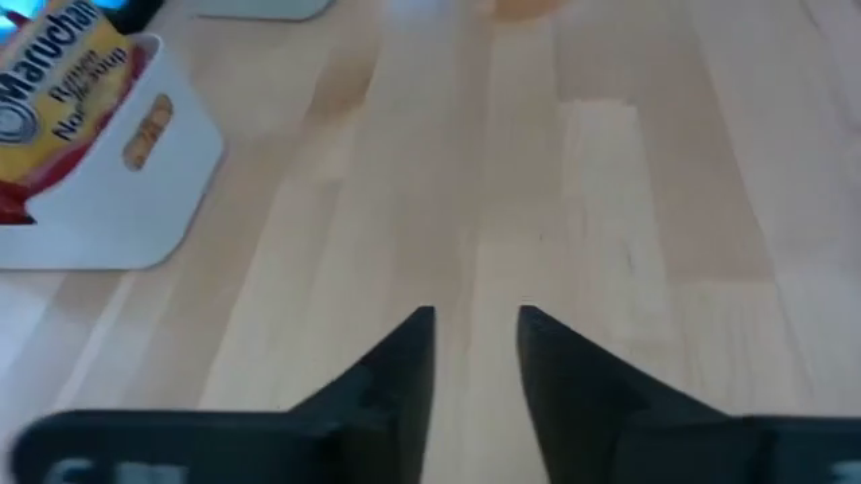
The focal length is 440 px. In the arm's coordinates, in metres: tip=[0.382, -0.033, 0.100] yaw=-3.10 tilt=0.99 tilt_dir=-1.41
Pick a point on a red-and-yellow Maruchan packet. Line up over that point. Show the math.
Red-and-yellow Maruchan packet: pixel (70, 62)
Going straight down, the gripper lands at: (500, 427)
Offset right in the image ≈ -0.205 m
Offset up in the image ≈ 0.164 m
Image right, in the arm's axes = (cos(yaw), sin(yaw)) = (cos(-3.10), sin(-3.10)) = (-0.999, -0.042)
Image up, in the arm's axes = (-sin(yaw), cos(yaw)) = (0.042, -0.999)
Move = offset right × image right + offset up × image up = -0.205 × (-0.999, -0.042) + 0.164 × (0.042, -0.999) = (0.212, -0.155) m
Goal = tip + move = (0.382, -0.033) + (0.212, -0.155) = (0.594, -0.188) m
Distance to move = √(0.212² + (-0.155)²) = 0.263 m
Lined up before the move (within 0.02 m)? 0.263 ≥ 0.02, so no
